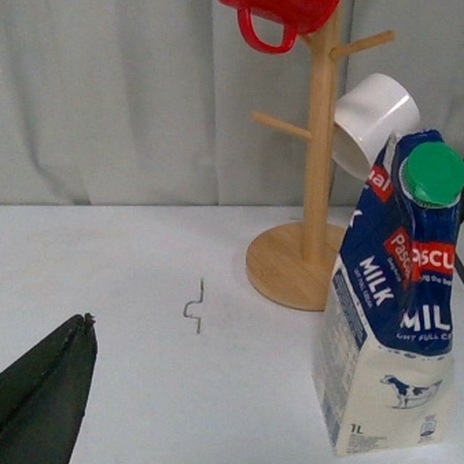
[request] How wide does the hand have to open to take the green cap at column 434, row 169, in centimetres?
[reply] approximately 3.1 cm
[request] Give me the depth of the green cap at column 434, row 169. Use centimetres.
[reply] approximately 26.4 cm
